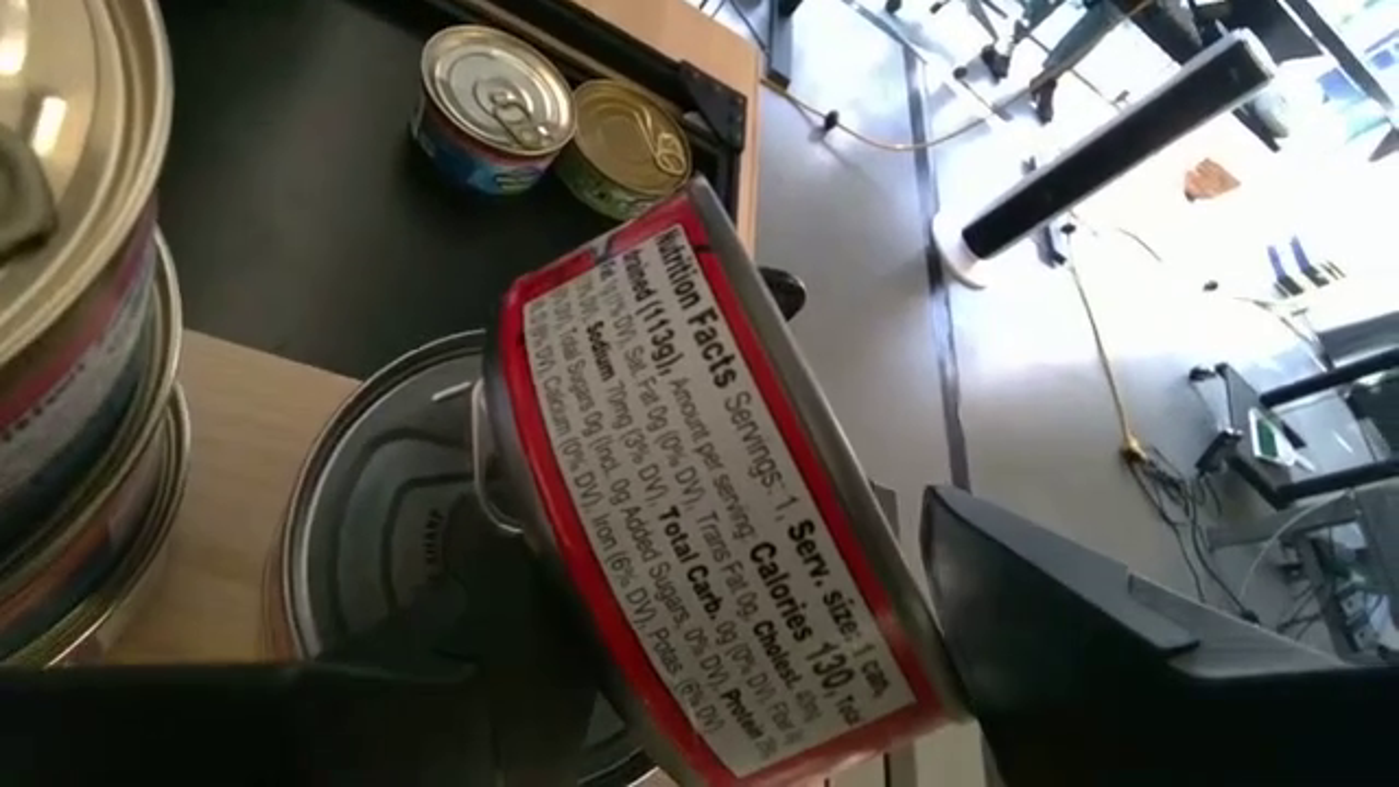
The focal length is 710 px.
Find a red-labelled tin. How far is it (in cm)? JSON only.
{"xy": [700, 503], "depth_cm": 7.6}
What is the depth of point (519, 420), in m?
0.081
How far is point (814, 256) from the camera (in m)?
1.973
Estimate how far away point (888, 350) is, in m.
1.977
